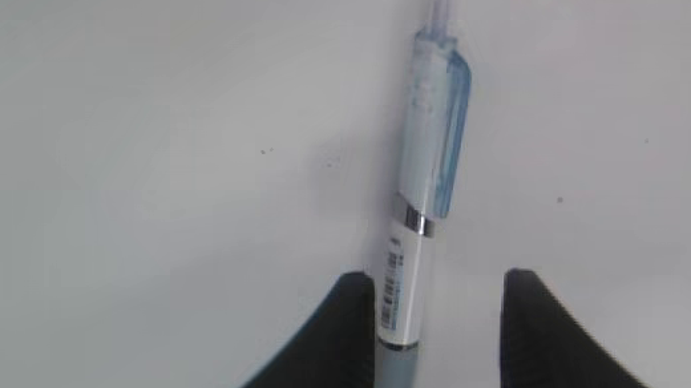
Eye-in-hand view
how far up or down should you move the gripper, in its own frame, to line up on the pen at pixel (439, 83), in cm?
2.9 up

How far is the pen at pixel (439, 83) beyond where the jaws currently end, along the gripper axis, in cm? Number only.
5.6

